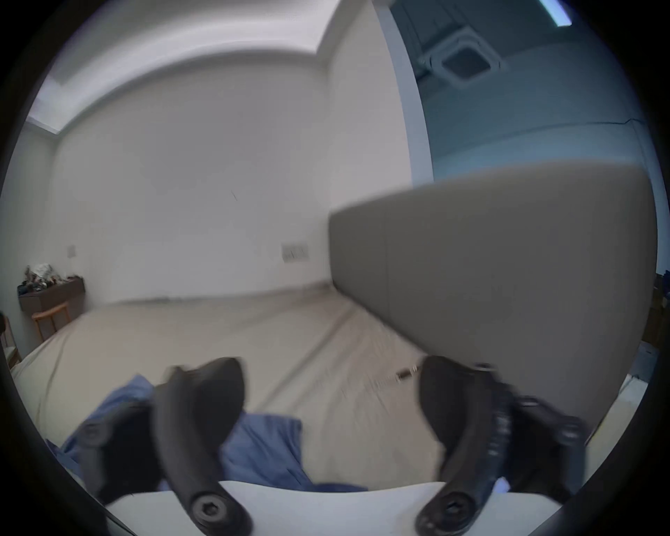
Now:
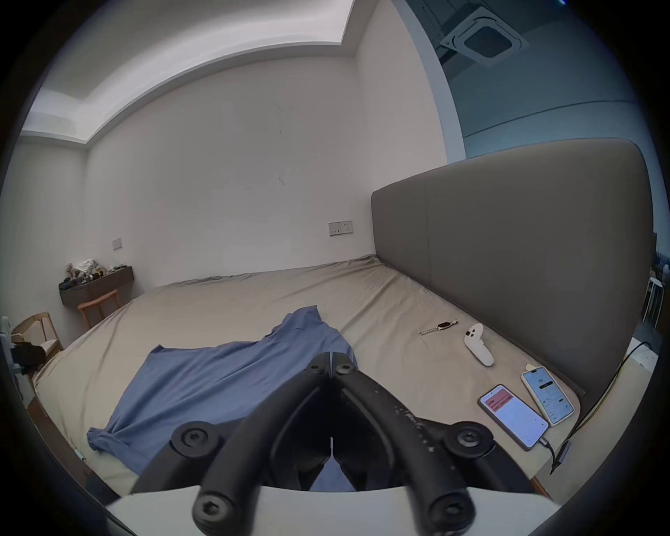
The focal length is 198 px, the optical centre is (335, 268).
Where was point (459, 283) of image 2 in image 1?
[422, 324]
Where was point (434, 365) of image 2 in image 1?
[390, 429]
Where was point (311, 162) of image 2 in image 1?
[268, 178]
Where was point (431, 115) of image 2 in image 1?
[400, 131]
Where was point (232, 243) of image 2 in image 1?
[180, 263]
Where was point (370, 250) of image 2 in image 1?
[326, 275]
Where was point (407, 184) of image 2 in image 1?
[366, 208]
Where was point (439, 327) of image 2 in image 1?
[397, 376]
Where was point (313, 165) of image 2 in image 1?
[269, 182]
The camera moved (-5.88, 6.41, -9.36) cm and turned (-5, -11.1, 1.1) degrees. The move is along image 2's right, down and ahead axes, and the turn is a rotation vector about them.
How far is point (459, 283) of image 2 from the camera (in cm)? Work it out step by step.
Match in image 1: (422, 324)
Lens distortion: too large to triangulate
Estimated depth ≈ 59.4 cm
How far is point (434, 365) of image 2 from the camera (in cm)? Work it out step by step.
Match in image 1: (390, 429)
Lens distortion: too large to triangulate
Estimated depth ≈ 39.4 cm
